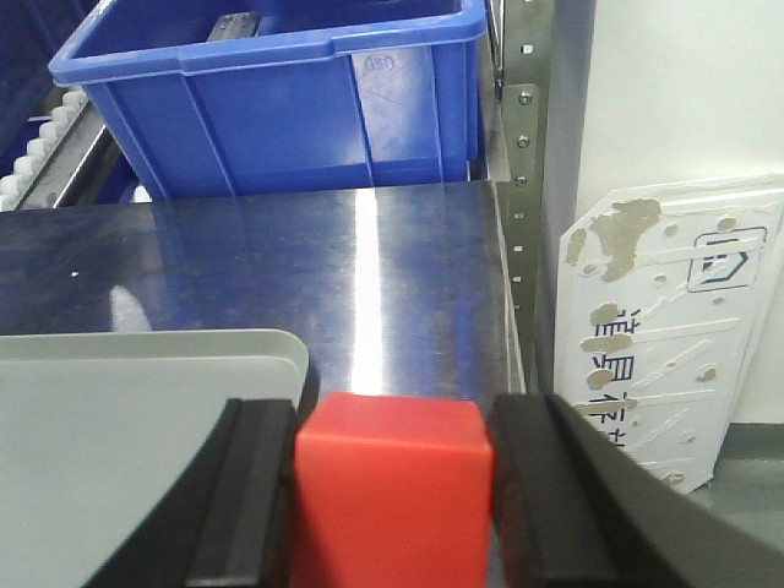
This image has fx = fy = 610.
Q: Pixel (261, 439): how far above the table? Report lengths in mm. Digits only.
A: 203
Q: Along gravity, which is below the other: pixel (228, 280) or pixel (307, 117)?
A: pixel (228, 280)
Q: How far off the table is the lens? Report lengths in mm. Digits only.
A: 282
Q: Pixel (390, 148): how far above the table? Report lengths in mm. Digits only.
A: 34
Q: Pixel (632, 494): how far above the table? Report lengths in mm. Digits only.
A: 205
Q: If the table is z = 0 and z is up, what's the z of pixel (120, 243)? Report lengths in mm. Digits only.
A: 0
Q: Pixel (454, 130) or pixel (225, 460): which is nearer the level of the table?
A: pixel (454, 130)
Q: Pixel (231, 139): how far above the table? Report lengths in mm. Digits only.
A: 59
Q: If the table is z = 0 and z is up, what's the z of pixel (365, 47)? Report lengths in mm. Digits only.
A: 127
